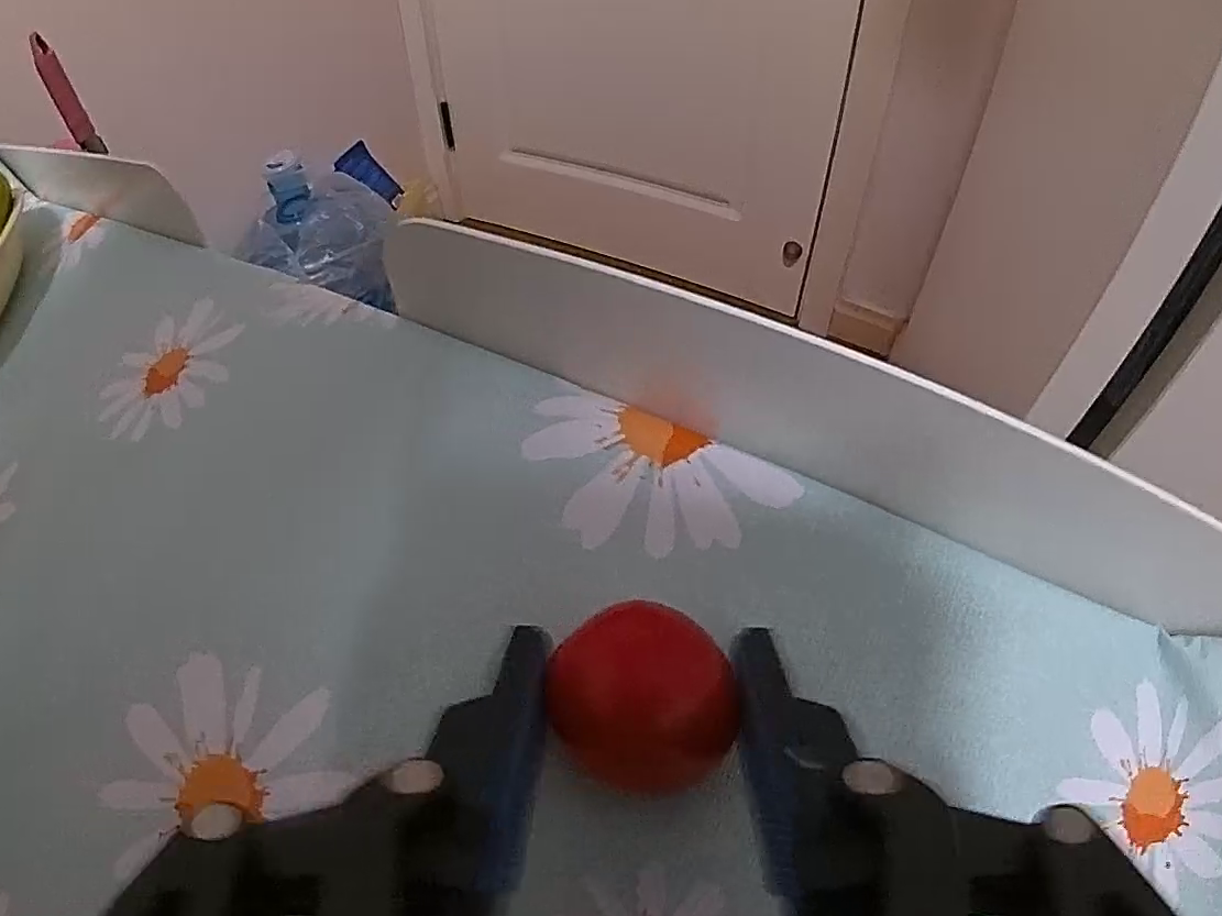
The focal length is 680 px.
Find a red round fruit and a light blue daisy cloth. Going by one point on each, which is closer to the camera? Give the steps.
Red round fruit: pixel (642, 694), depth ≈ 10.0 cm
Light blue daisy cloth: pixel (245, 520), depth ≈ 14.1 cm
Comparison: 10.0 < 14.1
Closer to the camera: red round fruit
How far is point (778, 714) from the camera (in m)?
0.09
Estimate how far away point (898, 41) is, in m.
0.72
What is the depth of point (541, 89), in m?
1.04
